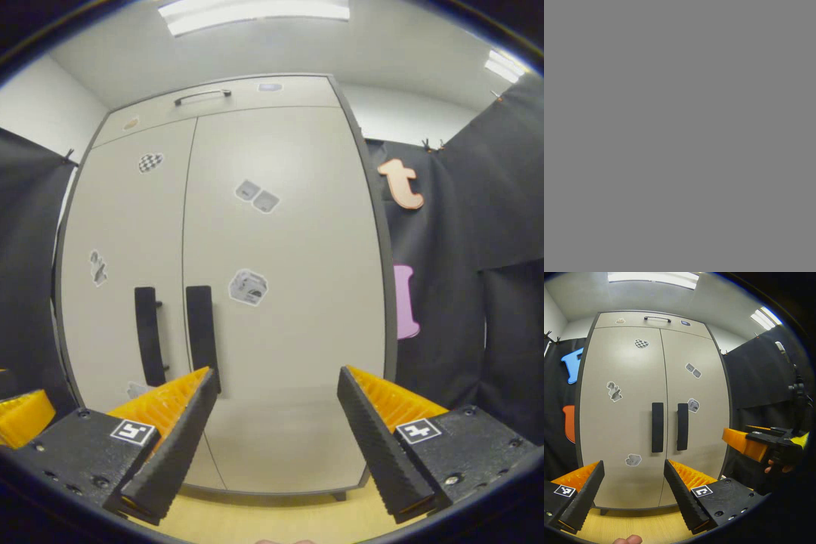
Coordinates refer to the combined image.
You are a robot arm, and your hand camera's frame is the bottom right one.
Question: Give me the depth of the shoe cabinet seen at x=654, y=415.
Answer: From where the picture was taken, the shoe cabinet seen at x=654, y=415 is about 28.8 centimeters away.

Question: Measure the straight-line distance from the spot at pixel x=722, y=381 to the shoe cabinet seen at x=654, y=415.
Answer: The distance from the spot at pixel x=722, y=381 to the shoe cabinet seen at x=654, y=415 is 29.6 centimeters.

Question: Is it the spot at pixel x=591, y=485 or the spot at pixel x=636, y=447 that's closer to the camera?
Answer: For the spot at pixel x=591, y=485 versus the spot at pixel x=636, y=447, closer to the camera is the spot at pixel x=591, y=485.

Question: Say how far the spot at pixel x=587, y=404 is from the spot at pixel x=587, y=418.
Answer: The spot at pixel x=587, y=418 lies at a distance from the spot at pixel x=587, y=404 of about 4.5 centimeters.

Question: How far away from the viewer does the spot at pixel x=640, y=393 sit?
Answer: Measured from the camera, the spot at pixel x=640, y=393 is 30.8 centimeters away.

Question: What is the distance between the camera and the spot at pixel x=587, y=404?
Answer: The camera is separated from the spot at pixel x=587, y=404 by 24.2 centimeters.

